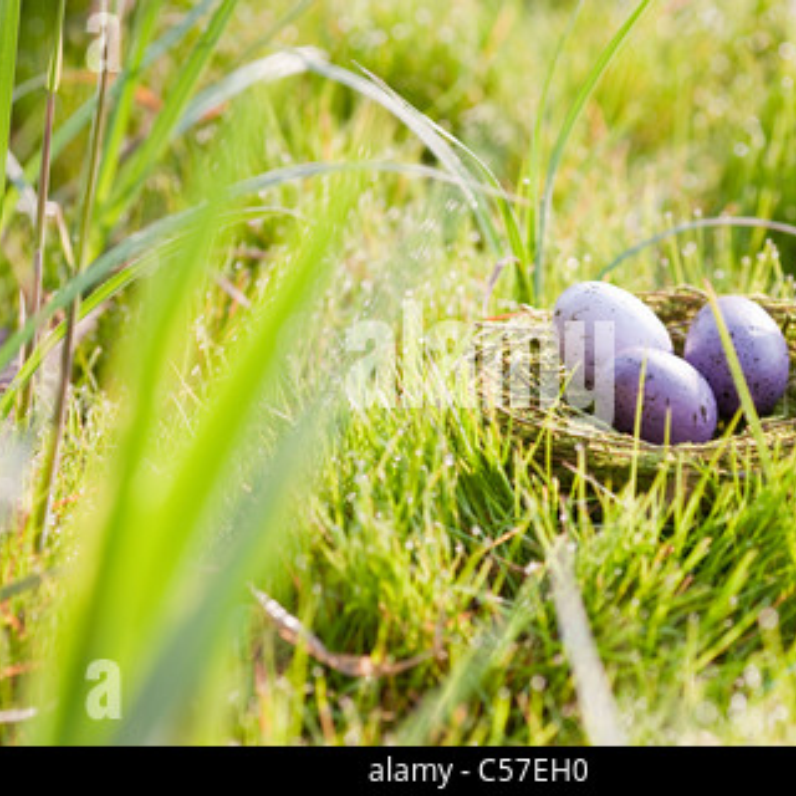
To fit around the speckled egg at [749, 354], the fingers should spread 0.022 meters.
